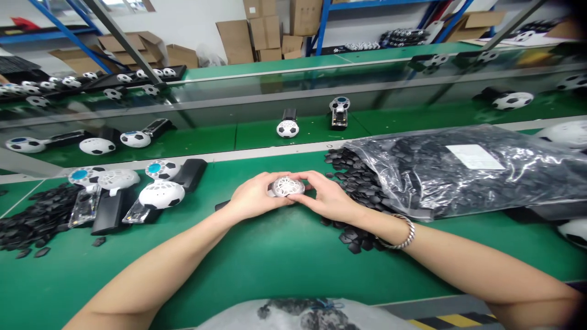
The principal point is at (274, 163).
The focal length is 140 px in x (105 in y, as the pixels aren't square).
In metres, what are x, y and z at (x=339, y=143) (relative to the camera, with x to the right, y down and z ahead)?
(0.175, -0.071, 0.384)

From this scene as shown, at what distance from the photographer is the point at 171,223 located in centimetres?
28.1

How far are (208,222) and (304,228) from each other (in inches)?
6.49

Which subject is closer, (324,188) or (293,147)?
(324,188)

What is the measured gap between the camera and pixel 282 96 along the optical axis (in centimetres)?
168.0

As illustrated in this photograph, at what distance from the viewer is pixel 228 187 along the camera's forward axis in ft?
1.07

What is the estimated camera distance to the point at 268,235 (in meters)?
0.25

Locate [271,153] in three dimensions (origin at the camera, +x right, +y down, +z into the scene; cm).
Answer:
(-0.6, -3.5, 39.7)

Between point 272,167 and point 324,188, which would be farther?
point 272,167

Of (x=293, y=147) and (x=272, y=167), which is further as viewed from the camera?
(x=293, y=147)

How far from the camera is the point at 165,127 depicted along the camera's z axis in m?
0.50

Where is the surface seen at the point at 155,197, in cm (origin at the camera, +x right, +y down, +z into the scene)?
(-19.7, 7.6, 23.7)

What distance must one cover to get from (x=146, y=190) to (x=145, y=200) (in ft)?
0.07

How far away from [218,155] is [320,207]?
317 millimetres

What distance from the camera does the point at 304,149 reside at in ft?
1.30

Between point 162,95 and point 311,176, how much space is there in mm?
982

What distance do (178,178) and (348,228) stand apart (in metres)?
0.37

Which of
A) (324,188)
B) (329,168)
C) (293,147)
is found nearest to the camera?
(324,188)

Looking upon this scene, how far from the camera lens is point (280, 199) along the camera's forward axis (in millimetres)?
235

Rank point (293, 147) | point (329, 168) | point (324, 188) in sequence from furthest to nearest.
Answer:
point (293, 147), point (329, 168), point (324, 188)

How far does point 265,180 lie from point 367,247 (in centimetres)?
21.9

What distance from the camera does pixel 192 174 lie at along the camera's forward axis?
328 mm

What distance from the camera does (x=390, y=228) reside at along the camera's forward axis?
0.19m
